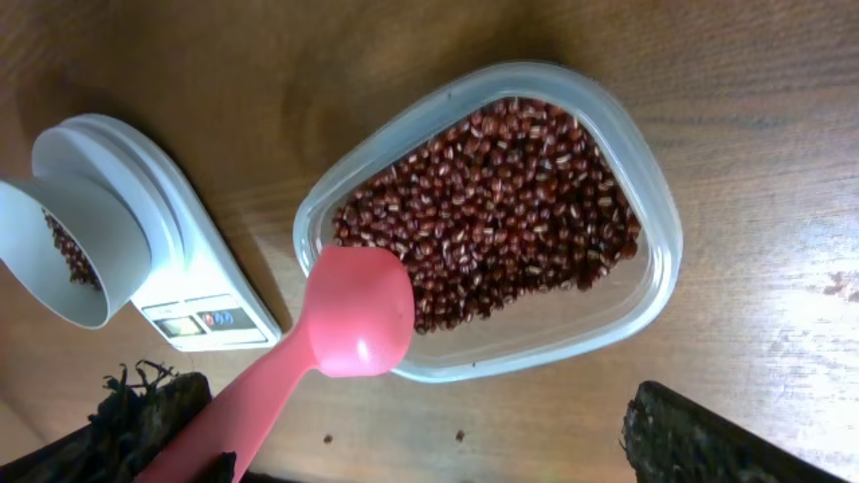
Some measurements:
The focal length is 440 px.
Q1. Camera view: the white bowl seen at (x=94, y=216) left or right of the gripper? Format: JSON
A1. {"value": "left"}

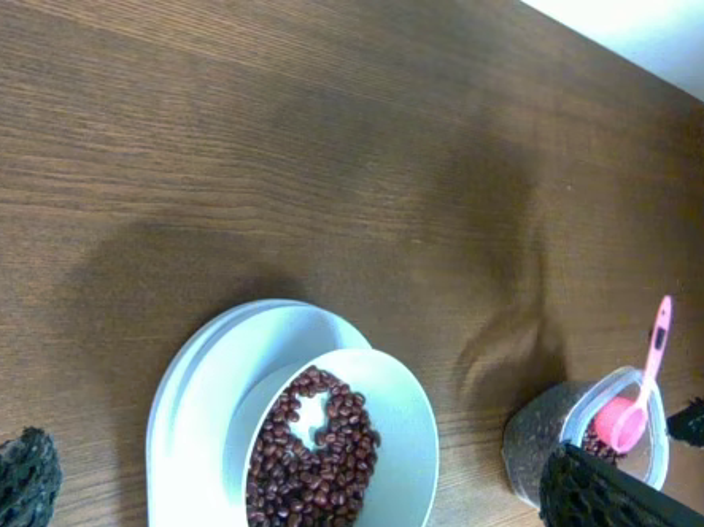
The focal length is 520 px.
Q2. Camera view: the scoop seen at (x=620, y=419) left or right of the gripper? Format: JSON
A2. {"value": "right"}

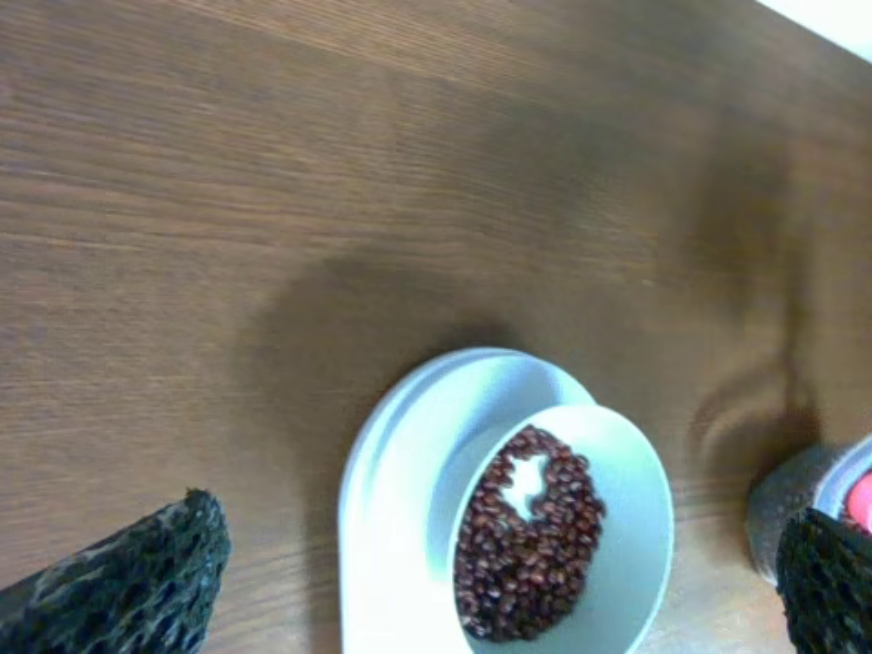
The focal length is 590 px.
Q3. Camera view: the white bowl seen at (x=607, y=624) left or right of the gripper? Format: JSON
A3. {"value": "right"}

